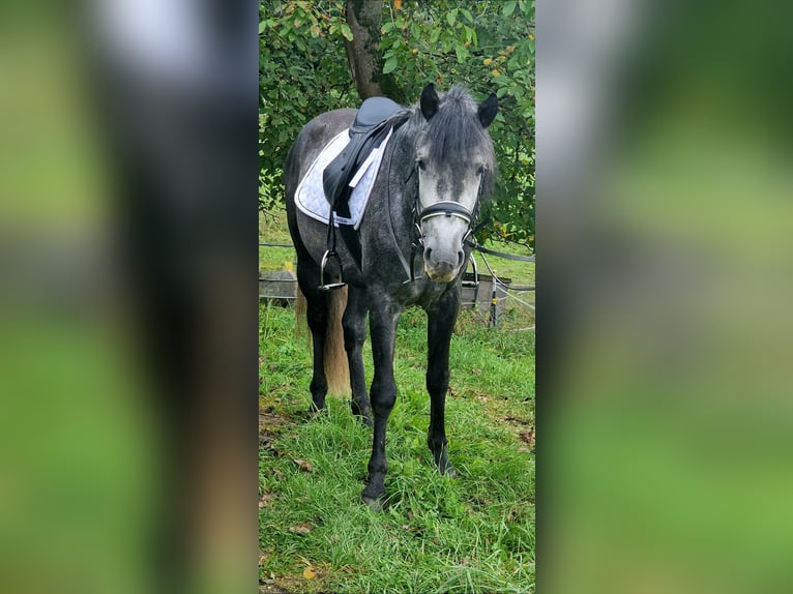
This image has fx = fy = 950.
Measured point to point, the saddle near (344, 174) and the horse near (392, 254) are 1.6 ft apart.
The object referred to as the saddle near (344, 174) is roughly 2.8 ft long.
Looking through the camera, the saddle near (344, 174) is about 13.0 ft away.
